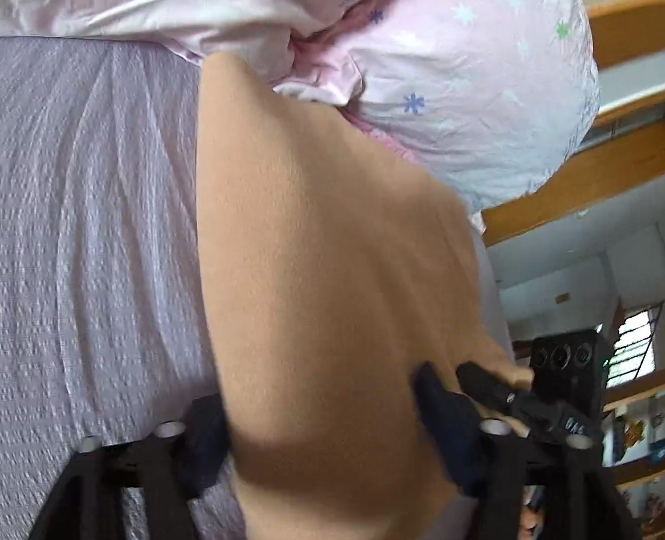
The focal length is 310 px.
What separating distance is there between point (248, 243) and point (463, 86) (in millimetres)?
243

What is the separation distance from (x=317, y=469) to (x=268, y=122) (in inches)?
5.10

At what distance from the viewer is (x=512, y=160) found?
32.2 centimetres

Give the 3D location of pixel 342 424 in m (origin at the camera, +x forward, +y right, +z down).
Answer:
(0.088, 0.003, 0.049)

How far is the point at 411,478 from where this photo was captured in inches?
3.86

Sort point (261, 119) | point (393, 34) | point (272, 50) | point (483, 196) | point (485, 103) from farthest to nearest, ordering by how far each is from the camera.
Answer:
point (483, 196) → point (485, 103) → point (393, 34) → point (272, 50) → point (261, 119)

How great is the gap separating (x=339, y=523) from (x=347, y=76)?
0.895 feet

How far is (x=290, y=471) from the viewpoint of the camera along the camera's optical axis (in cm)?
8.0

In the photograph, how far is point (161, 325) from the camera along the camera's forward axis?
96 millimetres

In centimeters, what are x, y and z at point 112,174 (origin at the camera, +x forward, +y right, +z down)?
(9.8, -9.0, -4.1)

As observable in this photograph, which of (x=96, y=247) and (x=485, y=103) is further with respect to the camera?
(x=485, y=103)

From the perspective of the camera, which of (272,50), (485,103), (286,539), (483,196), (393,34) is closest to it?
(286,539)

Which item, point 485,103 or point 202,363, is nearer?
point 202,363

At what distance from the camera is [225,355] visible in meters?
0.091

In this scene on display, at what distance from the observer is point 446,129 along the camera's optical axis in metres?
0.271

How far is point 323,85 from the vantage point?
0.700 ft

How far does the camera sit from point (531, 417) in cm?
12.7

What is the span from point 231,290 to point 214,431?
44mm

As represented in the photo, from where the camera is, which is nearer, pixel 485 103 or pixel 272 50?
pixel 272 50

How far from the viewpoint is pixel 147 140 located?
0.116 meters

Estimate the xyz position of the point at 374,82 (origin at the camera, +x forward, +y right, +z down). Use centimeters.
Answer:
(22.2, 3.5, -15.9)

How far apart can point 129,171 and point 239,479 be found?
0.128m
